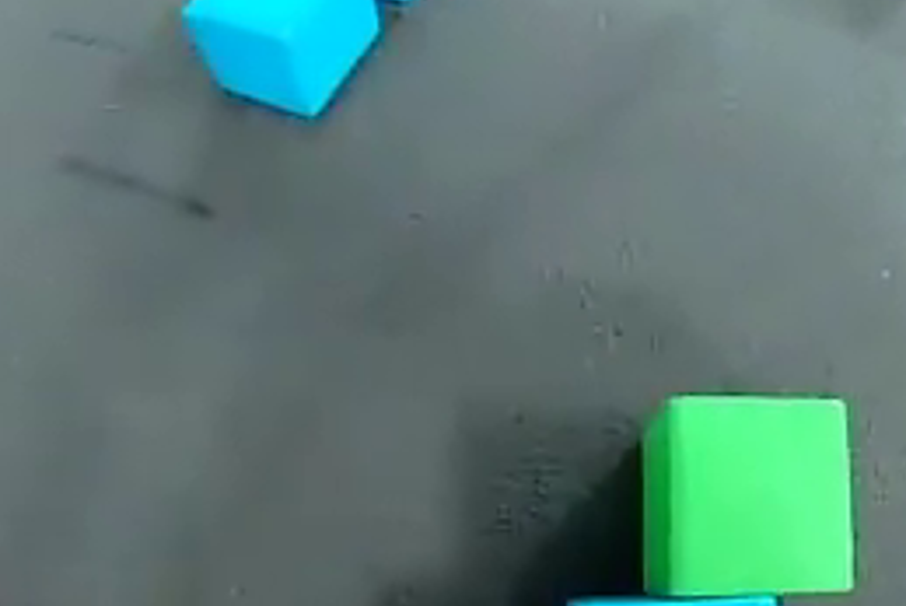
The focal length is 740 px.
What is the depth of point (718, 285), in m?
0.147
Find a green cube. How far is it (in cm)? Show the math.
Location: (750, 478)
Edge pixels: (750, 397), (750, 593)
Apparent span = 593 − 397 = 196 px
Real span ≈ 3.0 cm
Depth = focal length × real span / apparent span = 740 × 3.0 / 196 = 11.3 cm
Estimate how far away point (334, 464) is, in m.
0.139
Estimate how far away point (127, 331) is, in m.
0.146
